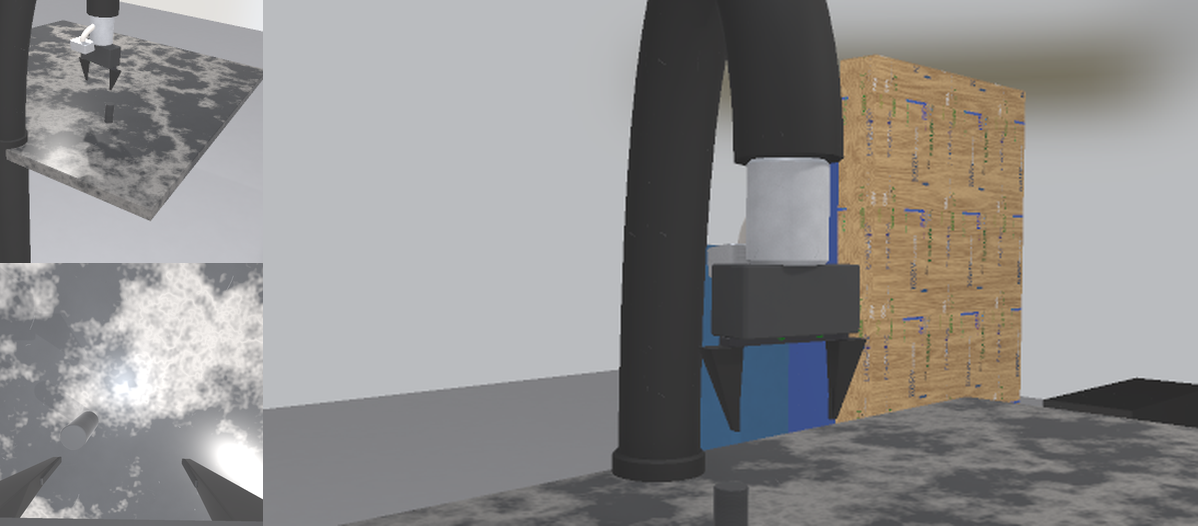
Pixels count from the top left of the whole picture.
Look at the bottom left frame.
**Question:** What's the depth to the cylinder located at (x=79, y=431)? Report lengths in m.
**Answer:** 0.146 metres

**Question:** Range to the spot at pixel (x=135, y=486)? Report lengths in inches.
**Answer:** 8.3 inches

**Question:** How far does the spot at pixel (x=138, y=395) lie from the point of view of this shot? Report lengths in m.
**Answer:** 0.196 metres

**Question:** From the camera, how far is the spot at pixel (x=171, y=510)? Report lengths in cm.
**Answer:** 21.5 centimetres

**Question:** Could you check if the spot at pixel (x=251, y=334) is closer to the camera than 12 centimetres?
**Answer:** no

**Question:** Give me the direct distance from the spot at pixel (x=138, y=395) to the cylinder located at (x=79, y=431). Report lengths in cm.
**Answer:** 8.2 centimetres

